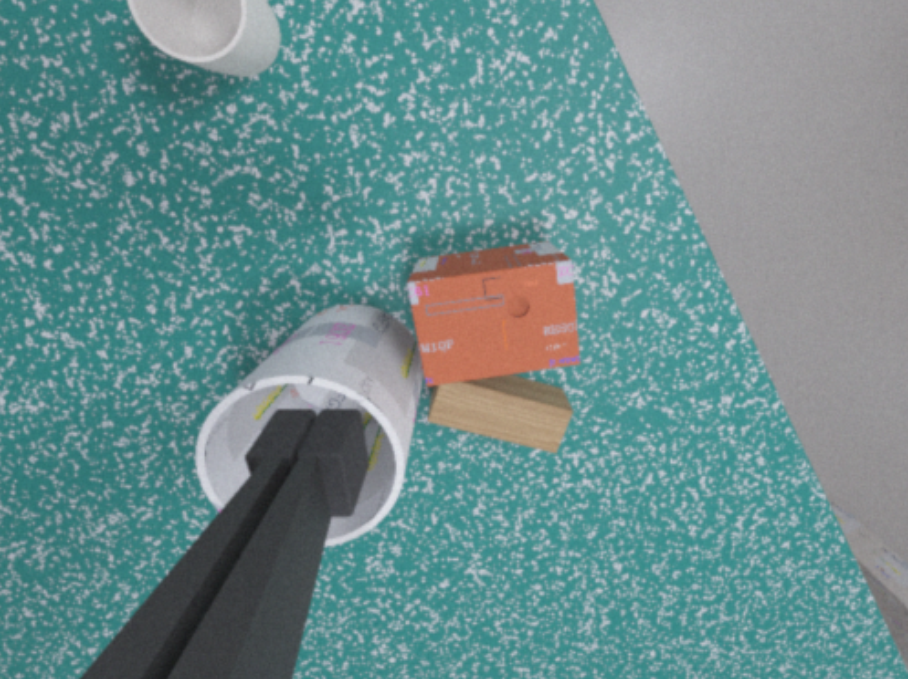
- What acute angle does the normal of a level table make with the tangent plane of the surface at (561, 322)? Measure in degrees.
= 90
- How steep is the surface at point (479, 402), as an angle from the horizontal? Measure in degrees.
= 0
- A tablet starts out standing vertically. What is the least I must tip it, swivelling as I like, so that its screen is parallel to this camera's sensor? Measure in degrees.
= 69
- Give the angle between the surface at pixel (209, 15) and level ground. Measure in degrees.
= 0
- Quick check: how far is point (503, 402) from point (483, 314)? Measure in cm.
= 7
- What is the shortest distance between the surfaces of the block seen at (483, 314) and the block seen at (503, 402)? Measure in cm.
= 1
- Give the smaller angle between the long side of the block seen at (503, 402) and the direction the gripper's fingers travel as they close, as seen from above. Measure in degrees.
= 18
